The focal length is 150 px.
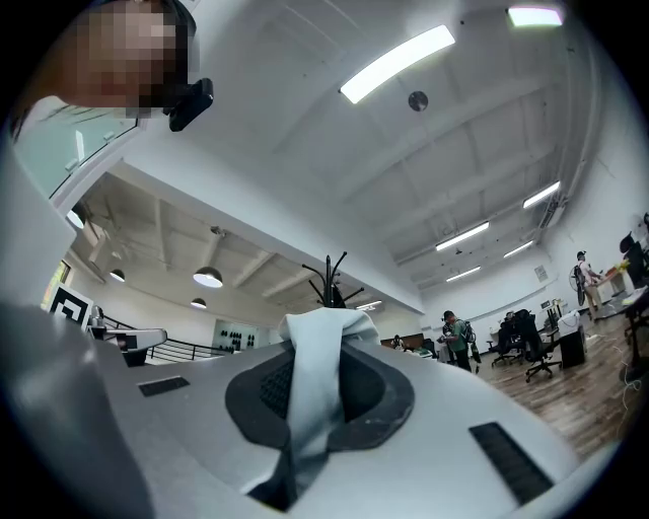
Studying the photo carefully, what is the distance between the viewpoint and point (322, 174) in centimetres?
246.5

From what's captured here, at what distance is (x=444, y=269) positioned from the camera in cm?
472.4

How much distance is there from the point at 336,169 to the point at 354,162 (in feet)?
1.08

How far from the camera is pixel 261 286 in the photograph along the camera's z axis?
607.5 centimetres

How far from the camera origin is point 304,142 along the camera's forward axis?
6.471 ft

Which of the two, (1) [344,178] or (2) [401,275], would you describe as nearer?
(1) [344,178]

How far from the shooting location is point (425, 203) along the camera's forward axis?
290.1cm

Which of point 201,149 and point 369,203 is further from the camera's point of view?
point 369,203

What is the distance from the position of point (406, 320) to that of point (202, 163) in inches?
278.97

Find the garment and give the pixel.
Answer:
[315,356]

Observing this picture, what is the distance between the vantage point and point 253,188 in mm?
1453

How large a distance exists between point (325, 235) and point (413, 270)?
4054 mm

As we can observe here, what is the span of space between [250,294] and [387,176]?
257.30 inches

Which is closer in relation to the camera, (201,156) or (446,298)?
(201,156)

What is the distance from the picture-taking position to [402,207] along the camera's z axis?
3.03 meters

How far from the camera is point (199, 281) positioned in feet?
7.23

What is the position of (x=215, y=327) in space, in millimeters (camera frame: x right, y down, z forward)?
(-4245, 2604, 4861)

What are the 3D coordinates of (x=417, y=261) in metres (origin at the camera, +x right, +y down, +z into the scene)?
(2.829, 0.025, 4.353)
